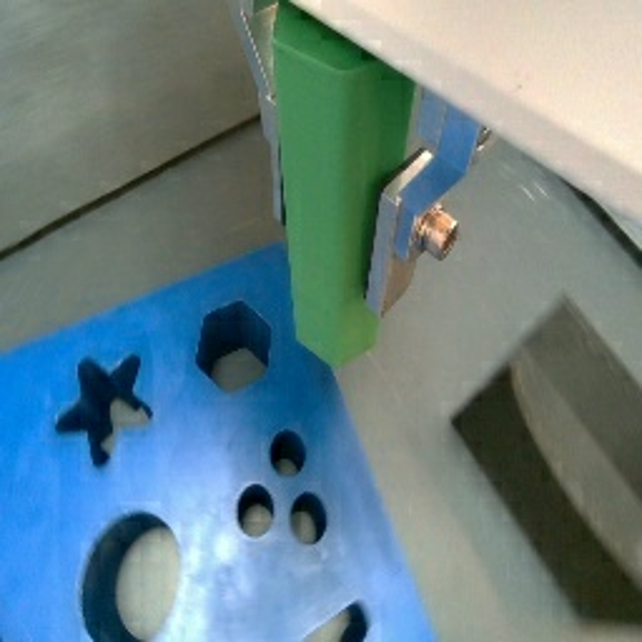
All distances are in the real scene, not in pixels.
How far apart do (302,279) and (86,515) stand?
134mm

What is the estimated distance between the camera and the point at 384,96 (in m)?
0.10

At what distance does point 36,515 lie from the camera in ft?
0.59

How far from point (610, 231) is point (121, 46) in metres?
0.43

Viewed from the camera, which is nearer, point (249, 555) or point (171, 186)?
point (249, 555)

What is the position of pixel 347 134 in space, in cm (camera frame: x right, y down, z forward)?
(0.9, -3.7, 10.1)

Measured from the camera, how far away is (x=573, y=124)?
6.3 cm

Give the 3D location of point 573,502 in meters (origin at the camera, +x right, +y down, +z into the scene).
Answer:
(0.137, 0.071, 0.205)

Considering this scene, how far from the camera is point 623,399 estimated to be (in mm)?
263

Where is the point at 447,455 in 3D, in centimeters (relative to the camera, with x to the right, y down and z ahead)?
(9.1, 6.7, 26.4)

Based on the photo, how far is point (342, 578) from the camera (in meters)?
0.18

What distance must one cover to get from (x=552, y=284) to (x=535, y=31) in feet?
1.00

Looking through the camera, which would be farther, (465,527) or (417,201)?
(465,527)

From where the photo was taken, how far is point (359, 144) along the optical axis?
0.10 meters

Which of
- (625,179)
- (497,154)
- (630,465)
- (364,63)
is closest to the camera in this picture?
(625,179)

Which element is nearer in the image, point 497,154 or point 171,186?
point 171,186

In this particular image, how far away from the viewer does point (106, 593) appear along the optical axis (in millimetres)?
198

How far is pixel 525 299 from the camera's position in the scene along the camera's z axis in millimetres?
318

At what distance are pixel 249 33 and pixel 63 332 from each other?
16.5 centimetres

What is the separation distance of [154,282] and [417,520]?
0.715 feet

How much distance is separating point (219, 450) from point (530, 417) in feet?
0.55

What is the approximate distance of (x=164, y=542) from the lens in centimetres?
22.5

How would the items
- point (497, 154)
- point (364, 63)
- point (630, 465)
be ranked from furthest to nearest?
point (497, 154)
point (630, 465)
point (364, 63)
